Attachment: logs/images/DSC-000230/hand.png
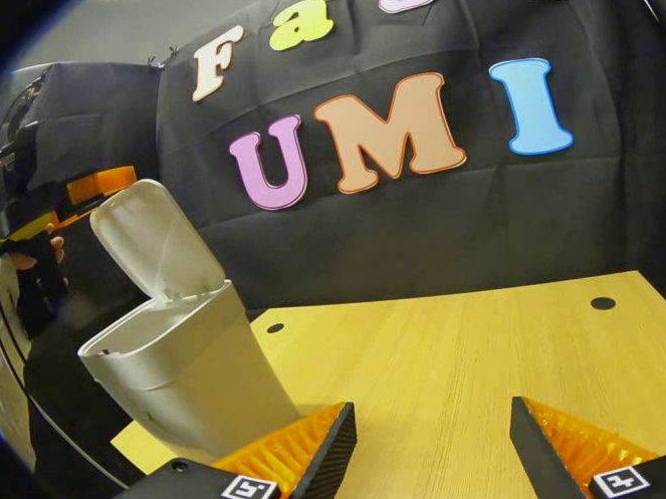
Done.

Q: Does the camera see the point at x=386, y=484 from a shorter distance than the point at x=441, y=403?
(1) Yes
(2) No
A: 1
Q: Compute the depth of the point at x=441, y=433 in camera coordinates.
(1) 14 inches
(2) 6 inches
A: 1
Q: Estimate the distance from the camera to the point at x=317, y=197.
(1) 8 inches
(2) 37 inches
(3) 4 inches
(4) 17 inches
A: 2
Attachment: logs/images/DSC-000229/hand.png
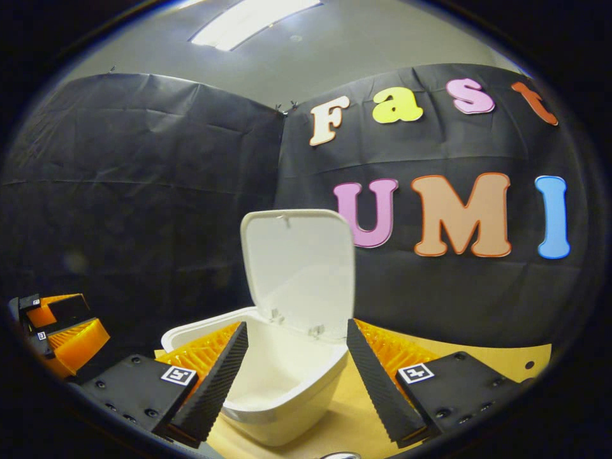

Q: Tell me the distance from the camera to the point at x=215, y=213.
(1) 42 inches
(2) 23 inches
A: 1
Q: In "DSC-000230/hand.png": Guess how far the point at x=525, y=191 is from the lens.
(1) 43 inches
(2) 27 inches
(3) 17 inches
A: 2
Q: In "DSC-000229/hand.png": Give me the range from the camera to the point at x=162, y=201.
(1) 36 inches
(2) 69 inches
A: 1
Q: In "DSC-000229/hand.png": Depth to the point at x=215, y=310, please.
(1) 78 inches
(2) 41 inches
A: 2
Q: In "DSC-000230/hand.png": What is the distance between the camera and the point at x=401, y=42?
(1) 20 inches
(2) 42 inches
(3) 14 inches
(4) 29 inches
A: 4
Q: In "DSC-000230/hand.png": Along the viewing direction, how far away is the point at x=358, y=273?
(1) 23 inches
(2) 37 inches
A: 2
